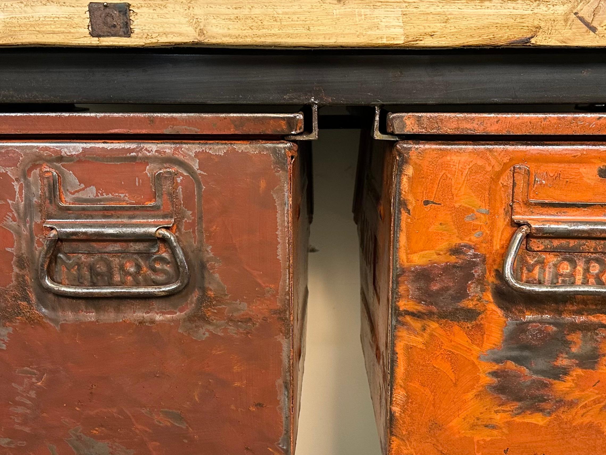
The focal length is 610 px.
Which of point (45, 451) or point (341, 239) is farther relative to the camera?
point (341, 239)

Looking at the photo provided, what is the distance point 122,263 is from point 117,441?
7.9 inches

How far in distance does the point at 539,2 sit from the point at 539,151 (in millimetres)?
137

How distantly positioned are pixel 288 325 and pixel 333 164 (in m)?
0.48

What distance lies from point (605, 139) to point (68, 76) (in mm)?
546

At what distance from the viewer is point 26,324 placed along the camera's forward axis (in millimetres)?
655

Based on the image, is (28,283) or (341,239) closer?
(28,283)

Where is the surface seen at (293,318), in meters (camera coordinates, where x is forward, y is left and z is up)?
(0.65, 0.01, -0.10)

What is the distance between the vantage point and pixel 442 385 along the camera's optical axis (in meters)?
0.63

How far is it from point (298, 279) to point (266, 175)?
18 centimetres

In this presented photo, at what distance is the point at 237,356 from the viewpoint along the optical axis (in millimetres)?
643

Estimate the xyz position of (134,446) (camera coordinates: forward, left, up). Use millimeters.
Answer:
(670, 184, -240)

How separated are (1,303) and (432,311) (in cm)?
45

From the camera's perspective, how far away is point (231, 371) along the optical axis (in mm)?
646

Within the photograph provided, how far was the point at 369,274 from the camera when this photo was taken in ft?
2.79

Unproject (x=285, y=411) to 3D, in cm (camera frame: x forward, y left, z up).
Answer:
(65, 2, -20)

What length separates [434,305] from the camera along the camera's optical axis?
0.62m

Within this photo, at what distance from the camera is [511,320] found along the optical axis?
0.61 meters

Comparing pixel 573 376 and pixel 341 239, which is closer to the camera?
pixel 573 376

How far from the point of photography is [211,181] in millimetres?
616

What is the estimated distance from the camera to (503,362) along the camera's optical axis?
621mm
